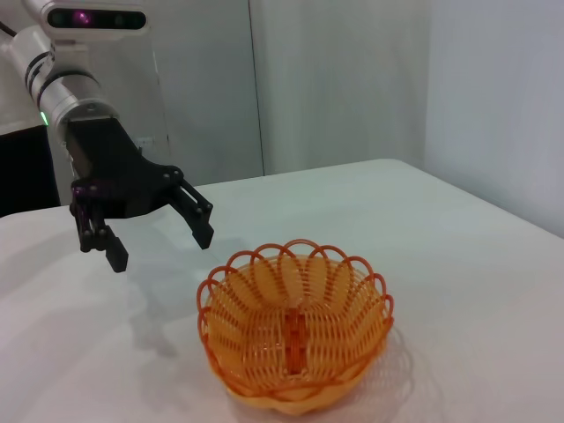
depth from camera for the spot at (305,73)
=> 1.47 metres
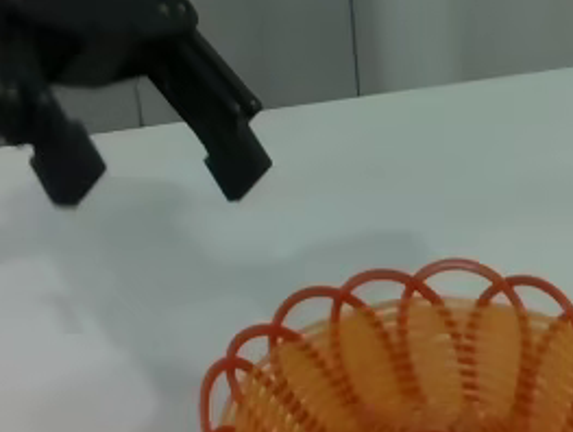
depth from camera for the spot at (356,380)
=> 0.44 metres
